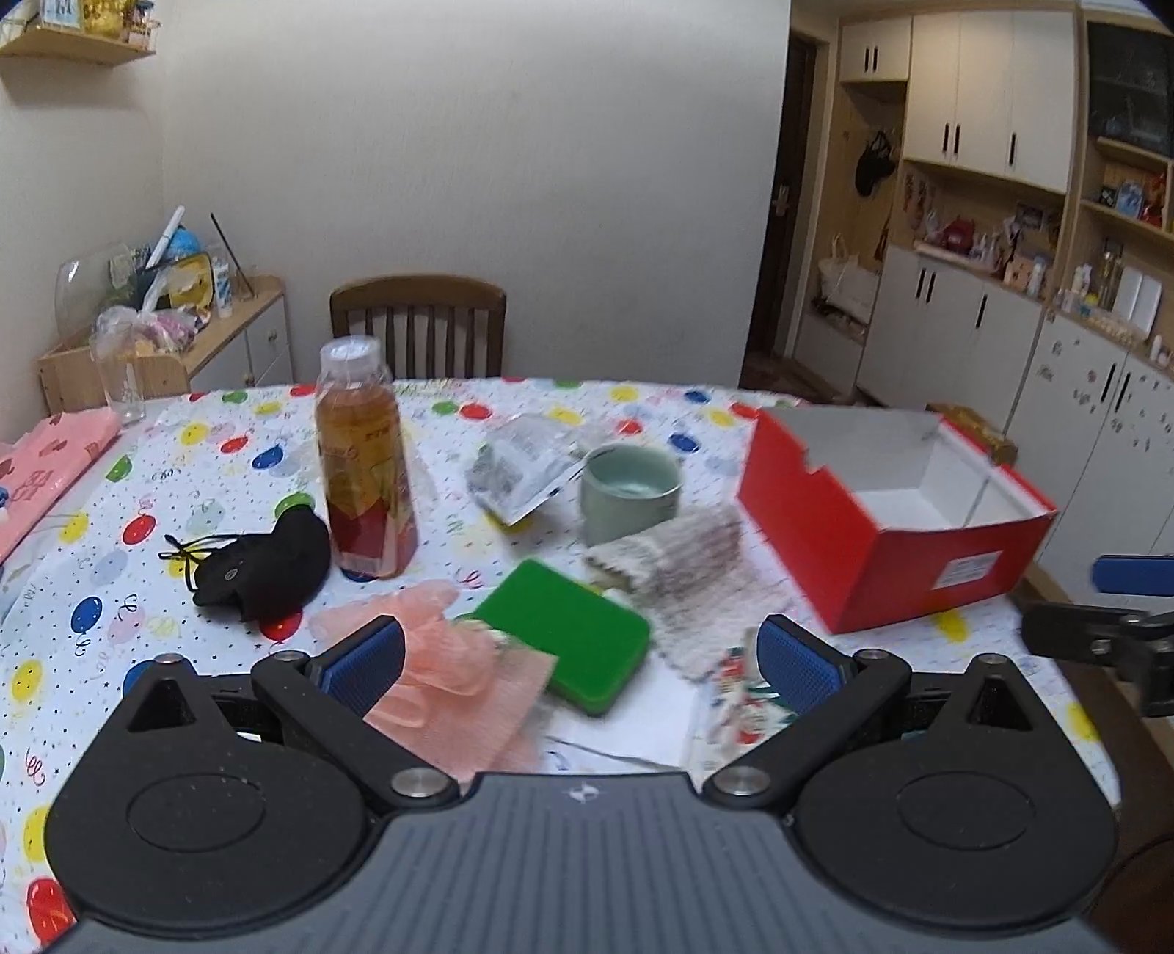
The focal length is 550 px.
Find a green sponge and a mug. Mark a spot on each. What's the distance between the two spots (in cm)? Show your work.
Green sponge: at (596, 641), depth ≈ 34.7 cm
Mug: at (646, 472), depth ≈ 50.1 cm
Difference in the image plane ≈ 12.4 cm
Depth difference = 50.1 − 34.7 = 15.4 cm
Straight-line distance = √(difference in the image plane² + depth difference²) = √(12.4² + 15.4²) = 19.8 cm
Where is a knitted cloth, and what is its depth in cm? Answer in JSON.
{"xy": [687, 574], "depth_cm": 41.0}
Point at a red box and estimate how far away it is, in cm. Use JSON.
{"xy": [899, 541], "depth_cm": 35.7}
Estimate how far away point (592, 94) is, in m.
1.096
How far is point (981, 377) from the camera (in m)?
1.825
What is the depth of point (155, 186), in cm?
89.1
